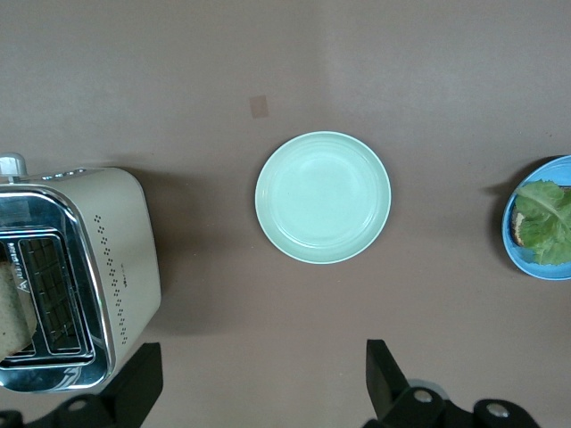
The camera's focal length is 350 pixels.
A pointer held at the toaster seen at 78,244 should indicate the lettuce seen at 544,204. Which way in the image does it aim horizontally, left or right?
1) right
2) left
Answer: 1
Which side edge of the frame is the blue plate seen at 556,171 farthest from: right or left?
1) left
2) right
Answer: 1
